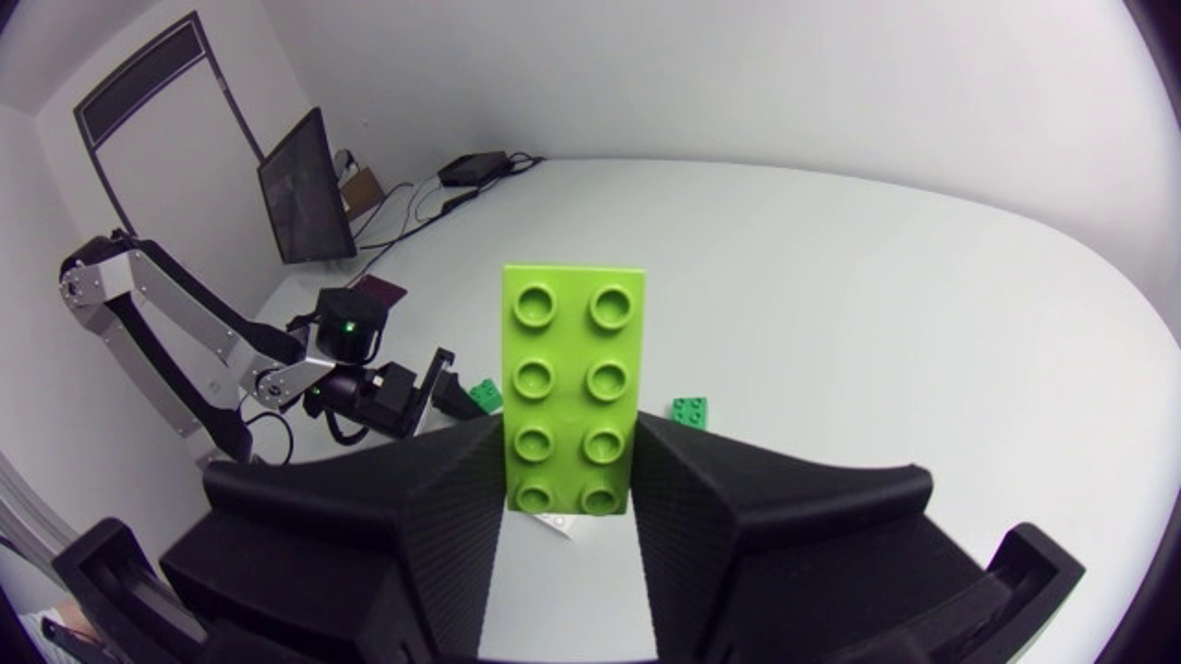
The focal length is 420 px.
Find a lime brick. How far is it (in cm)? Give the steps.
Position in the image: (574, 391)
Opposite edges: (502, 390), (637, 390)
Apparent size = 637 - 502 = 135 px
Physical size ≈ 3.2 cm
Depth = focal length × physical size / apparent size = 420 × 3.2 / 135 = 10.0 cm
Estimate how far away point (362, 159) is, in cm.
200.9
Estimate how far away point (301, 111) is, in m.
1.98
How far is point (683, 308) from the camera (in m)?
0.48
